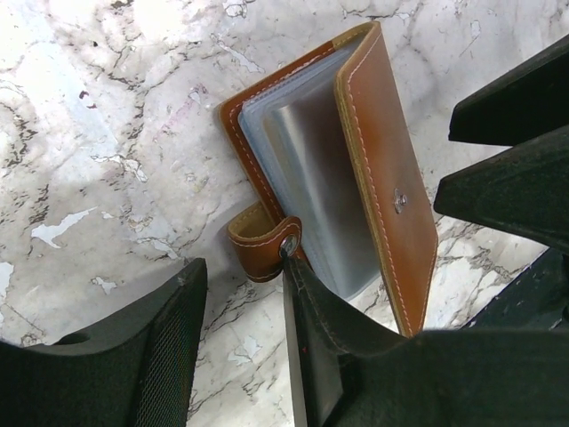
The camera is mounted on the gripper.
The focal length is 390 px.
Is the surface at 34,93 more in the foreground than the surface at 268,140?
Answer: yes
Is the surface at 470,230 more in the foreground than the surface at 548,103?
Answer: no
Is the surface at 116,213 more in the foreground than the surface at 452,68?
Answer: yes
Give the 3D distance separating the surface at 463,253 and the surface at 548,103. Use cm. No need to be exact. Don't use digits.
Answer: eleven centimetres
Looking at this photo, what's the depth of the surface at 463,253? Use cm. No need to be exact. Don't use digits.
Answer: twenty-three centimetres
